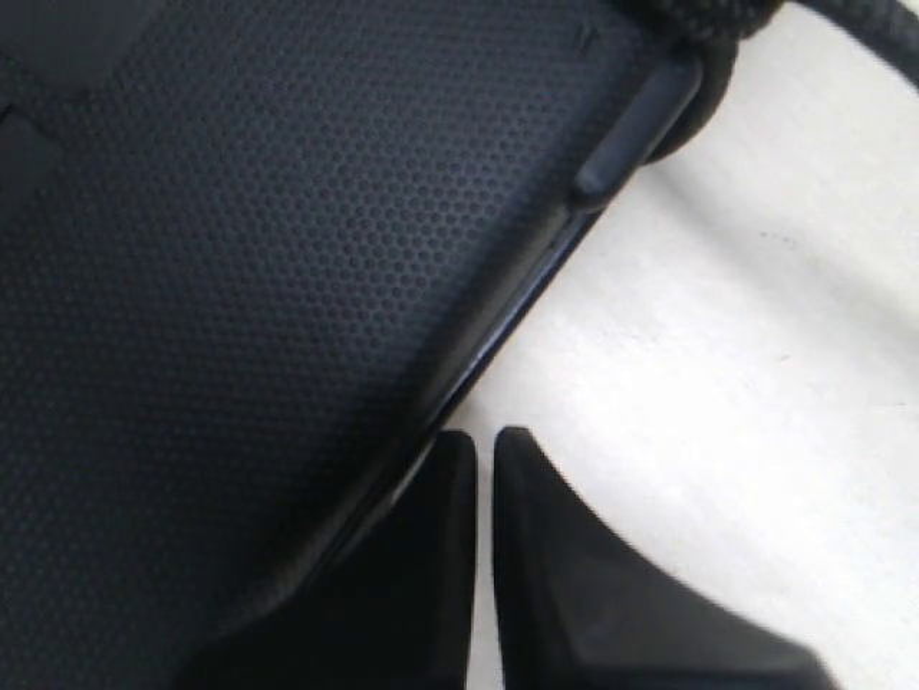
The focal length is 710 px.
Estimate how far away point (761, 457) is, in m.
0.152
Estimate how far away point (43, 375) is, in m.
0.110
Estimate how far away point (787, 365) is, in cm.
15.4
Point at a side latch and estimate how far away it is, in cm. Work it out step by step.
Position in the image: (631, 131)
Edge pixels: (578, 212), (692, 59)
Apparent span = √((692 - 578)² + (212 - 59)²) = 191 px
Real span ≈ 2.9 cm
Distance = focal length × real span / apparent span = 710 × 2.9 / 191 = 10.8 cm
